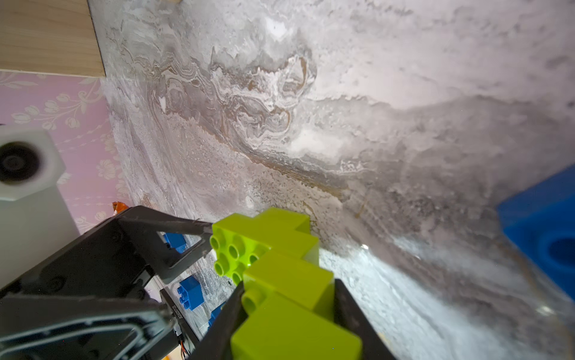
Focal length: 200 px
- L/R of the green brick @ [244, 236] w.r.t. gripper: Left
- the lime-green lego @ [280, 274] separation from fingertips: 2.1 centimetres
- vertical error from the tool axis to the green brick @ [244, 236], wrist view: Up by 1.2 centimetres
- the green brick @ [244, 236] forward offset from fingertips along the gripper's pointing direction: 2.1 centimetres
